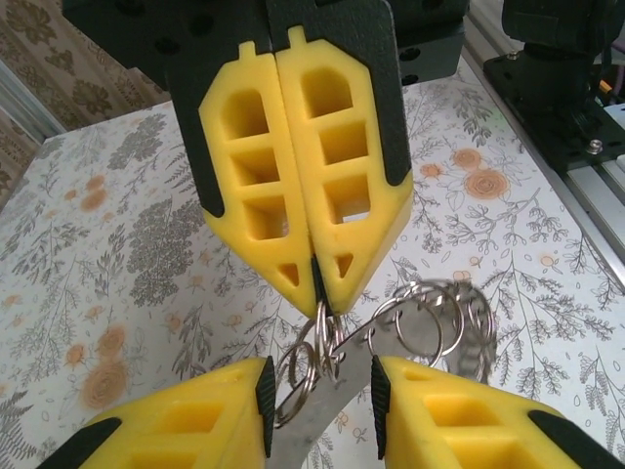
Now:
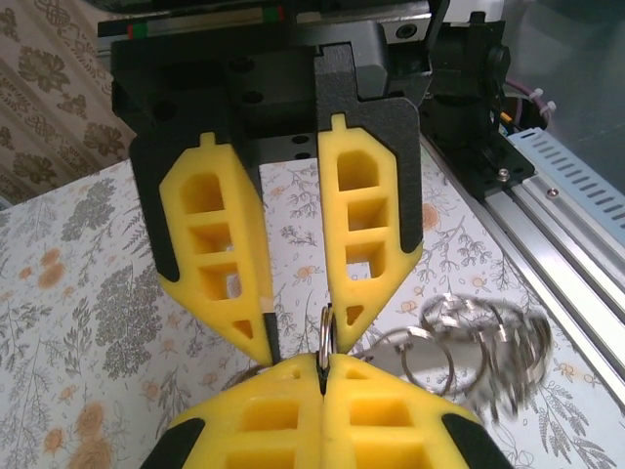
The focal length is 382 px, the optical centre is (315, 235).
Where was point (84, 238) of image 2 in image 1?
[129, 169]
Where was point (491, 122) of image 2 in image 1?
[587, 89]
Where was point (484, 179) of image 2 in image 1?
[569, 150]
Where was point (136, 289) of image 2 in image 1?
[172, 223]
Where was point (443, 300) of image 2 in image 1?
[503, 275]
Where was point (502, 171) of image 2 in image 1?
[594, 142]
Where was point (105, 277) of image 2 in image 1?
[144, 208]
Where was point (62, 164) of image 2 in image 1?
[118, 97]
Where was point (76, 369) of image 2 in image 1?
[104, 291]
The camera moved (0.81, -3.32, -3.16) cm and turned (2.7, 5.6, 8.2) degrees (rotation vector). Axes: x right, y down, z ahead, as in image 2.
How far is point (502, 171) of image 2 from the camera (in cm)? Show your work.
Match in image 1: (594, 142)
Lens distortion: small
With the camera's turn undone = (594, 142) rotated by (-2.7, -5.6, -8.2) degrees = (524, 132)
Parallax in y = 132 - 171 = -39 px
Pixels from centre = 132 - 235 = -103 px
Depth = (focal length * move down - pixels from centre * move ahead) / parallax = (382 * (-3.32) - (-103) * (-3.16)) / (-39) = (-1268.24 - 325.48) / (-39) = -1593.72 / (-39) = 40.9 cm
